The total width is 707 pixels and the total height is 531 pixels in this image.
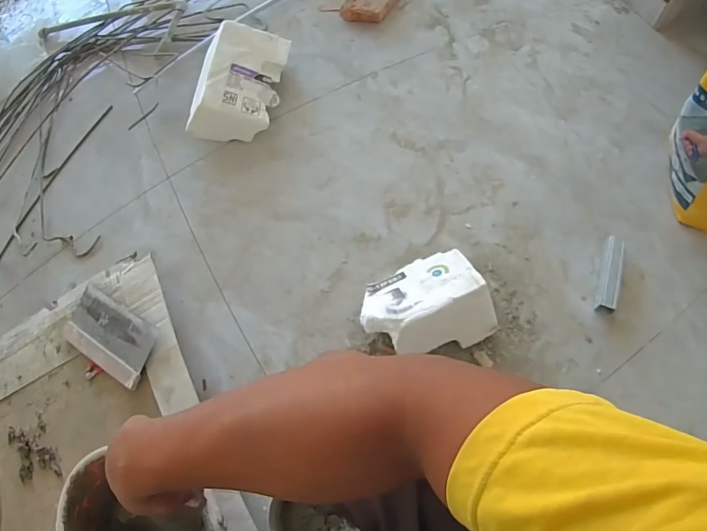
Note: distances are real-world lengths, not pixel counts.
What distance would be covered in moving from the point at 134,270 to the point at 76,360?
0.205 meters

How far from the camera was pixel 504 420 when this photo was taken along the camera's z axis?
0.214 metres

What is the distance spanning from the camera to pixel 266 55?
0.959m

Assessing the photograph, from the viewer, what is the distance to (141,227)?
92.7cm

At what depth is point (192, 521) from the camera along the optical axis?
0.573 meters

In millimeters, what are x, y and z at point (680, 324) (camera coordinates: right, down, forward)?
(637, 110, 800)

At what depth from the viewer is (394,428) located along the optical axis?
0.823 feet

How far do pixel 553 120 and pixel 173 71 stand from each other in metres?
0.876

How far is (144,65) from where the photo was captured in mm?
1097

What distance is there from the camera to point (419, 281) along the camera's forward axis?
79.8 centimetres

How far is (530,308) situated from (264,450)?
2.208 ft

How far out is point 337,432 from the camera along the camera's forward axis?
260 mm

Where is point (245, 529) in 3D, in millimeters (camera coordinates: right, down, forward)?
(-184, 403, 672)

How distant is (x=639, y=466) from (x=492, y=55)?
3.583 ft

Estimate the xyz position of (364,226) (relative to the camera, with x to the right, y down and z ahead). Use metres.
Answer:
(0.019, -0.072, 0.904)

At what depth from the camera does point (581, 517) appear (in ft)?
0.514

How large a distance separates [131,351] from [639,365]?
905 mm

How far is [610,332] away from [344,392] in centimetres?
71.6
